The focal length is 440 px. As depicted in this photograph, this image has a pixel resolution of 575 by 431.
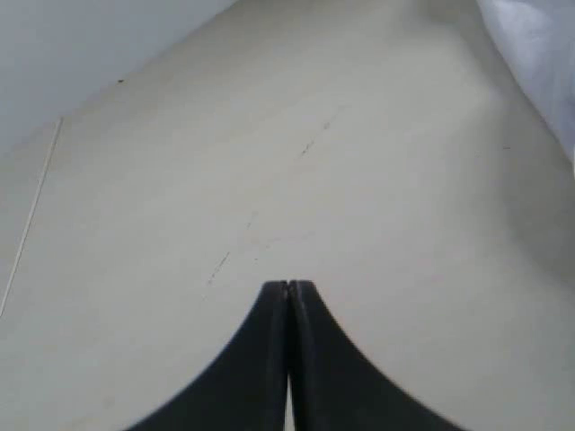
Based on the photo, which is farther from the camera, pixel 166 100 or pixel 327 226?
pixel 166 100

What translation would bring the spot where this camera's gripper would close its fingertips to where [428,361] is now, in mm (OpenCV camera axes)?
(70, 51, 104)

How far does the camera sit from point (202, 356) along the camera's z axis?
11.61 inches

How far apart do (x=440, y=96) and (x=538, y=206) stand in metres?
0.117

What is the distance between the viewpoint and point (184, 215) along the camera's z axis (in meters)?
0.395

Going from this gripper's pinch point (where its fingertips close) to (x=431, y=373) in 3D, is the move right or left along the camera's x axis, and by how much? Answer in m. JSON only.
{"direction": "right", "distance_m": 0.070}

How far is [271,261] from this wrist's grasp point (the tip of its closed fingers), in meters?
0.194

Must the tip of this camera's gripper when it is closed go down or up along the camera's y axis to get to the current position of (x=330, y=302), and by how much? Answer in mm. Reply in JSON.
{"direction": "down", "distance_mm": 33}

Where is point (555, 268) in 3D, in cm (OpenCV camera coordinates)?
(13.2, 3.6, 21.9)

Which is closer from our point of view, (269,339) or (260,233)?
(269,339)

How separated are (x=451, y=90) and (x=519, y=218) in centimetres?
12.0

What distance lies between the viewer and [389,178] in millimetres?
304

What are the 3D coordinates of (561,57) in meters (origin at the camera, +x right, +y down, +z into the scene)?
(0.163, -0.081, 0.264)

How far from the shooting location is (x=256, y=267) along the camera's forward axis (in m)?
0.316

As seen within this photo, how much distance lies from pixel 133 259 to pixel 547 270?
1.040 feet

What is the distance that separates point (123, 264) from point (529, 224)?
0.321 m

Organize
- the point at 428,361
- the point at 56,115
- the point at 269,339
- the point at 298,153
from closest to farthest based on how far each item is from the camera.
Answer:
the point at 269,339 → the point at 428,361 → the point at 298,153 → the point at 56,115

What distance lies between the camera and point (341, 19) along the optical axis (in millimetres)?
457

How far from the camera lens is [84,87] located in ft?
2.180

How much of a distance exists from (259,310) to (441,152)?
23.2 cm

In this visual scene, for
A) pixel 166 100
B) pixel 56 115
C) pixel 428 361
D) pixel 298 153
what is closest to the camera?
pixel 428 361

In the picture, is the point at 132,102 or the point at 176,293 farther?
the point at 132,102

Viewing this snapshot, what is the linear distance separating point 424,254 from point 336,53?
0.795 feet

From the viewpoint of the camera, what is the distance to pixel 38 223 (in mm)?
530

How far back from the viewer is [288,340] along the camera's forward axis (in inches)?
3.75

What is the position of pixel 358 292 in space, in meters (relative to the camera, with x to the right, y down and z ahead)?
(0.043, 0.058, 0.265)

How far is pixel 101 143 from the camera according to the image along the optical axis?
22.60 inches
